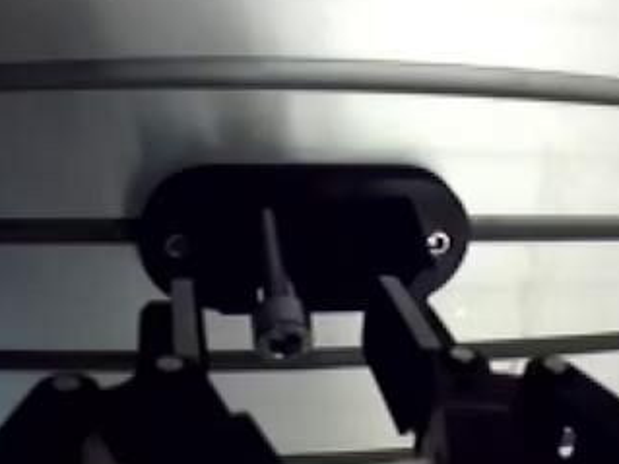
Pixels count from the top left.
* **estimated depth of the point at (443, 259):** 23.7 centimetres
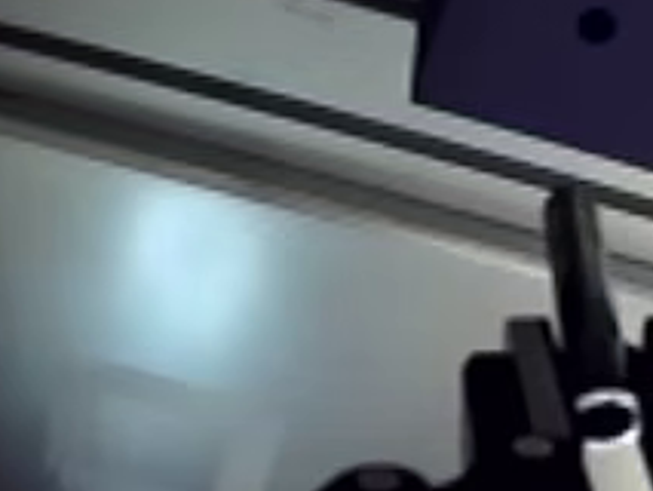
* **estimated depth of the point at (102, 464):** 51.9 centimetres
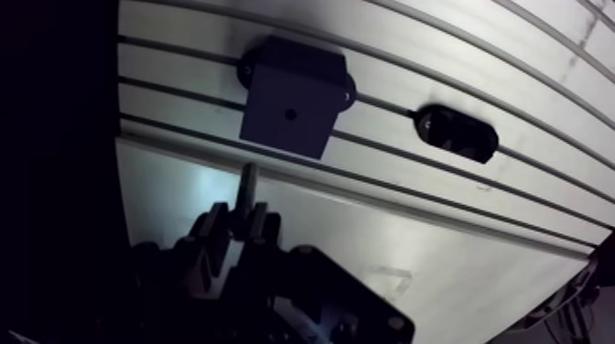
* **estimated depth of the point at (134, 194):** 44.6 centimetres
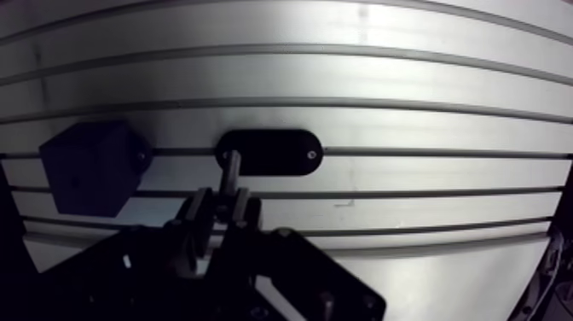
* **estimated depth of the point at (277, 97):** 30.4 centimetres
